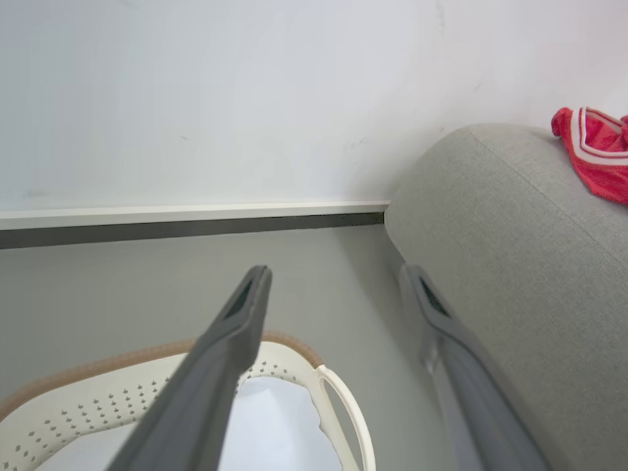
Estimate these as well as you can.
Operator: Please report how much more distance separates the camera from the surface at (x=127, y=301) than from the surface at (x=195, y=362). Report lengths in millimeters.
Robot: About 411 millimeters
Operator: Work out how much farther the surface at (x=481, y=233) lies from the camera than the seat at pixel (x=562, y=294) does. Report lengths in millimeters.
Robot: About 85 millimeters
Operator: Roughly how far is the seat at pixel (x=562, y=294) from the surface at (x=31, y=368) in the actual scene (millimeters)?
Robot: About 633 millimeters
Operator: Camera distance of the surface at (x=596, y=91) (millimeters)?
Robot: About 736 millimeters
Operator: Is the surface at (x=343, y=303) less than 1000 millimeters from the camera? Yes or no?
Robot: Yes
Operator: From the camera, how far is the surface at (x=416, y=101) (millimeters)?
Robot: About 579 millimeters
Operator: Give an estimate of the distance between the surface at (x=343, y=303) and the surface at (x=416, y=101). Report lengths in millimeters.
Robot: About 392 millimeters
Operator: Is the surface at (x=31, y=368) nearer than 150 millimeters to the camera or not? Yes or no?
Robot: No
